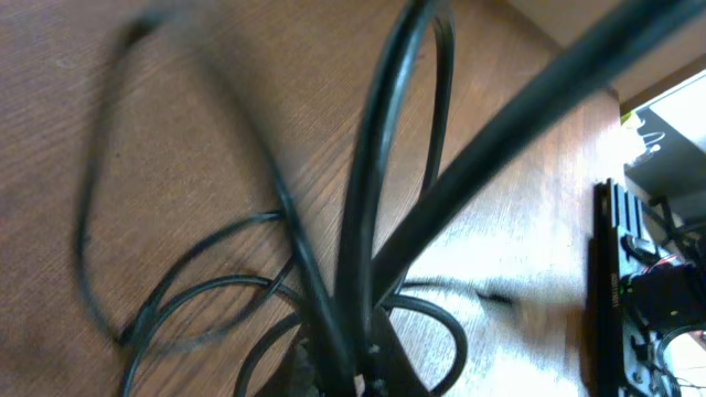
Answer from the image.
Question: From the camera, how far is the spot at pixel [619, 239]? Answer in inches. Digits only.
Answer: 17.0

Question: What's the distance to the spot at pixel [65, 87] from the camera position? Answer in inches. Digits only.
Answer: 10.3

Question: camera to the spot at pixel [362, 312] distance pls
Answer in inches. Digits only.
Answer: 3.4

Question: How far does the camera sit from the spot at pixel [227, 205]? Answer in inches. Digits only.
Answer: 10.7

Question: farther from camera: the spot at pixel [468, 66] than the spot at pixel [206, 308]? Answer yes or no.
Answer: Yes

Question: Work out how far the spot at pixel [206, 308] is from the spot at pixel [468, 66]. Answer in inches. Digits only.
Answer: 18.7

Question: How far does the spot at pixel [531, 171] lie from the point of view of this shot? Answer in inches. Digits only.
Answer: 18.5

